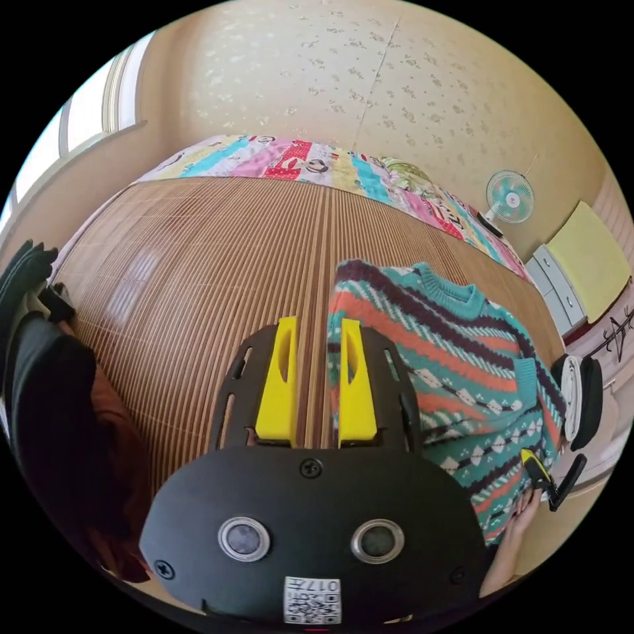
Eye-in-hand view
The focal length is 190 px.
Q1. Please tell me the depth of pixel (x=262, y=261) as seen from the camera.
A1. 31.8 cm.

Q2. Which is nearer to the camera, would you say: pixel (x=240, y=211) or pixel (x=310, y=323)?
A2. Pixel (x=310, y=323).

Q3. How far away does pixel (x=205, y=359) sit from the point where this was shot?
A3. 22.2 cm.

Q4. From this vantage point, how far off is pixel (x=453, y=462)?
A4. 19.8 cm.

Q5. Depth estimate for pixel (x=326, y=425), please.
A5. 21.1 cm.

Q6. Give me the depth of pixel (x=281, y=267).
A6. 32.0 cm.

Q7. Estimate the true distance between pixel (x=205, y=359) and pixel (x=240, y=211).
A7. 37.6 cm.

